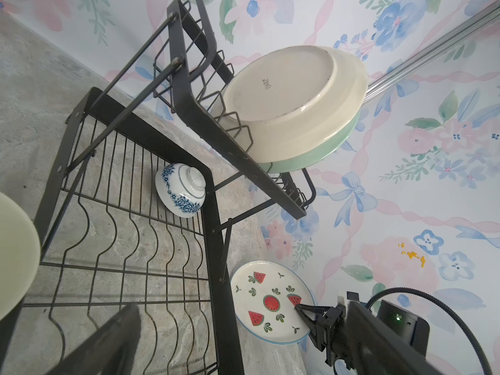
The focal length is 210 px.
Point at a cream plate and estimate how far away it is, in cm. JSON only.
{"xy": [268, 288], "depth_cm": 52.9}
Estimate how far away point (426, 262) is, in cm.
58.0
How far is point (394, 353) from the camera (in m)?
0.065
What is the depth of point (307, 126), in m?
0.204
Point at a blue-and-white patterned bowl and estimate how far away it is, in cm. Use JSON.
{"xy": [180, 184], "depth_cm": 40.0}
